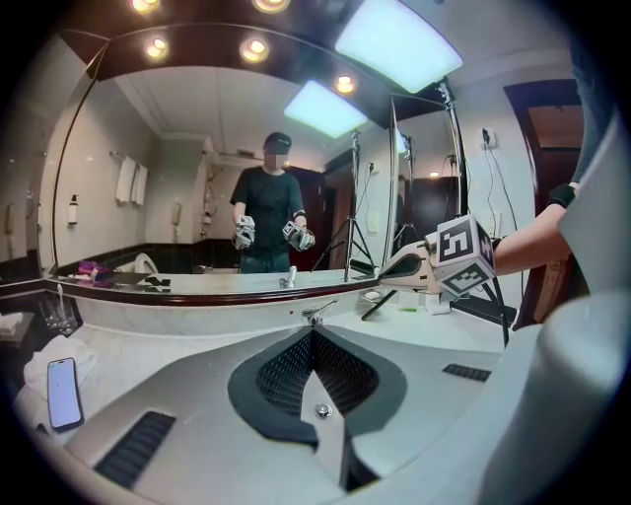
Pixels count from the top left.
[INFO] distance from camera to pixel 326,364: 3.2 in
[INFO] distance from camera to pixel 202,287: 25.7 in
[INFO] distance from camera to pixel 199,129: 44.6 in
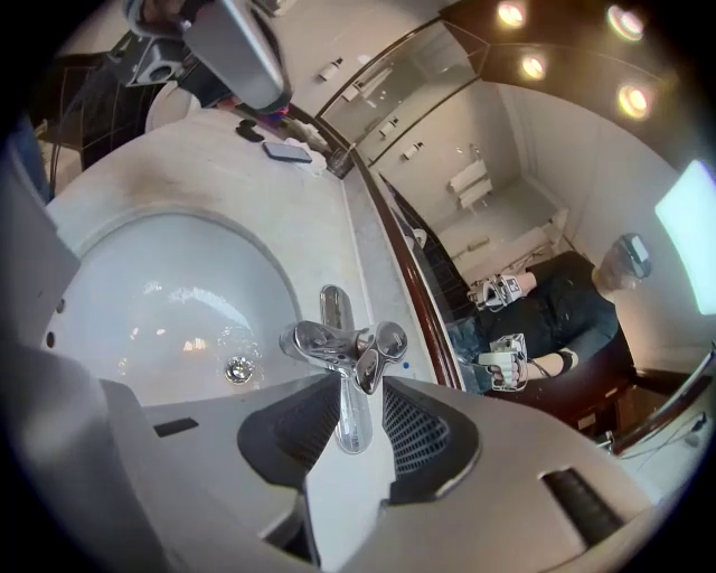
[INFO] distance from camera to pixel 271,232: 11.0 in
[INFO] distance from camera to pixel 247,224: 9.7 in
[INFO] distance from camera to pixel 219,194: 8.9 in
